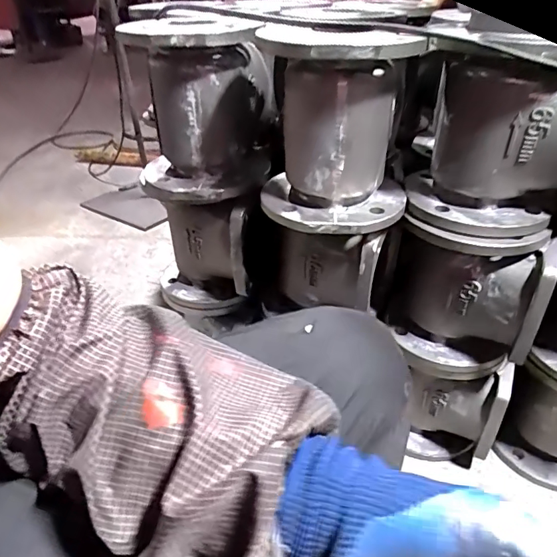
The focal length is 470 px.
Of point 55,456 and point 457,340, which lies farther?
point 457,340

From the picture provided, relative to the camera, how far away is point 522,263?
53.1cm

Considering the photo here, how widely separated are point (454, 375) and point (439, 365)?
31mm

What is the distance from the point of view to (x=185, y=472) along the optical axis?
217mm

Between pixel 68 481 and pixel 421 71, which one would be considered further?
pixel 421 71

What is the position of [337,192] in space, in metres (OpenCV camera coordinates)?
(0.067, -0.097, 0.526)

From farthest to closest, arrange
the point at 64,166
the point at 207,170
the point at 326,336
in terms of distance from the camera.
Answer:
the point at 64,166 → the point at 207,170 → the point at 326,336

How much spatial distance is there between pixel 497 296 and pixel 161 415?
0.440m

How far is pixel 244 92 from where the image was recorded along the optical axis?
0.667 m

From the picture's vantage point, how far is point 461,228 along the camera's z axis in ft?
1.686

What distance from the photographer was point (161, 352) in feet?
0.855

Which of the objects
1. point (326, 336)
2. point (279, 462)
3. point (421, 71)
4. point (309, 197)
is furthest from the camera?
point (421, 71)

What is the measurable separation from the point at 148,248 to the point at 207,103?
80.9 centimetres

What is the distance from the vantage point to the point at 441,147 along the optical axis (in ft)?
1.833

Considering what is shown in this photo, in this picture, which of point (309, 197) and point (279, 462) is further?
point (309, 197)

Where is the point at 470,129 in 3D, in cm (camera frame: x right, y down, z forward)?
(20.2, -15.6, 49.0)

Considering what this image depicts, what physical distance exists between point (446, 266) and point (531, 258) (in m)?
0.096

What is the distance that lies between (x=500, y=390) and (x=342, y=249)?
0.282 meters

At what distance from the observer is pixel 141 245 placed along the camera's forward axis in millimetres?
1340

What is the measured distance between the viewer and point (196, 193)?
1.989ft

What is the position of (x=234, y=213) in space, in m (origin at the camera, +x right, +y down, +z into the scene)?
(-0.058, -0.086, 0.616)

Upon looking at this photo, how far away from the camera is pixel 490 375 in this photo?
622 mm

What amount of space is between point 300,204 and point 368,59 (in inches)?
7.16
